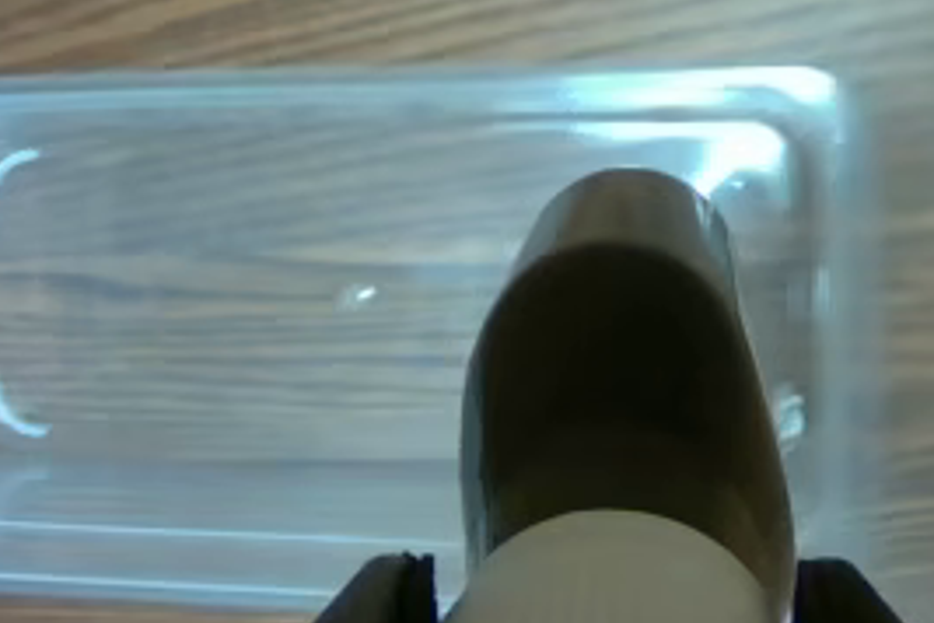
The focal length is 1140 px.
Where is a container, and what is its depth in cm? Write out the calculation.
Position in the image: (78, 306)
Endpoints: (271, 75), (275, 607)
Size in pixels = sqrt((275 - 271)^2 + (607 - 75)^2) = 532 px
Actual size: about 18.2 cm
Distance = focal length * actual size / size in pixels = 1140 * 18.2 / 532 = 39.0 cm
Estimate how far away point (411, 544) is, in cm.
38.0
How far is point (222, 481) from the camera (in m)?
0.390
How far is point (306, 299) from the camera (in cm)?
38.3
